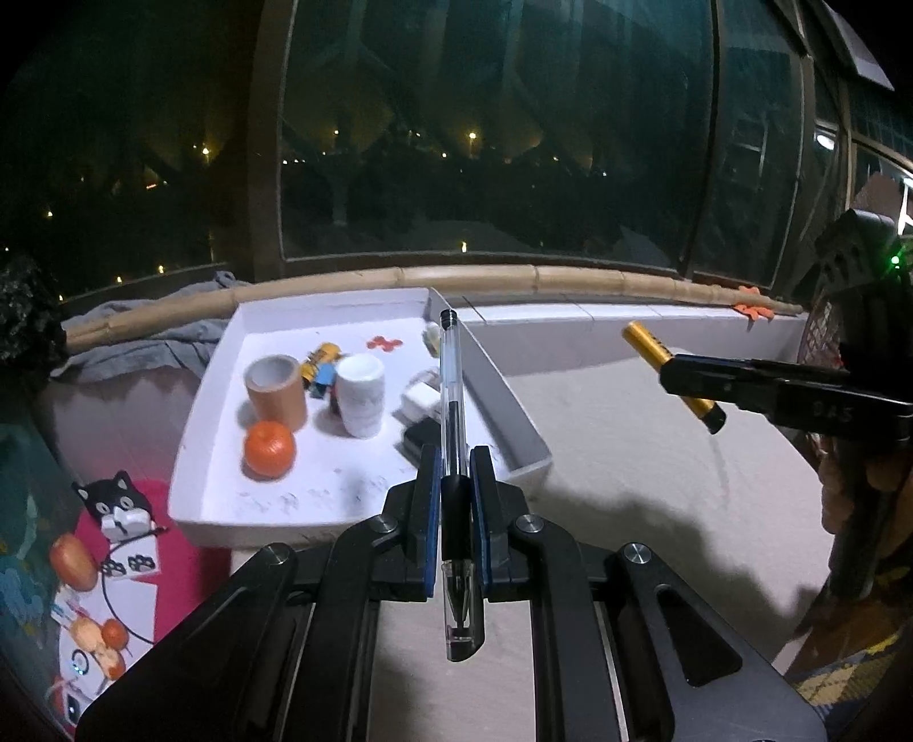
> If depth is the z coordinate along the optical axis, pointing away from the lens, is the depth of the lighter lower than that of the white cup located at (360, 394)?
yes
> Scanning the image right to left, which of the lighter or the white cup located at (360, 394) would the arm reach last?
the white cup
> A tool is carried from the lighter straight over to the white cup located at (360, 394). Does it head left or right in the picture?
left
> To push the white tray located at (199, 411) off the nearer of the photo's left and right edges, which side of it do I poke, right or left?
right
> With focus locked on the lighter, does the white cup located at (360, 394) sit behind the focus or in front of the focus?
behind the focus
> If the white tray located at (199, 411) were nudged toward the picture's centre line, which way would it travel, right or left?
right
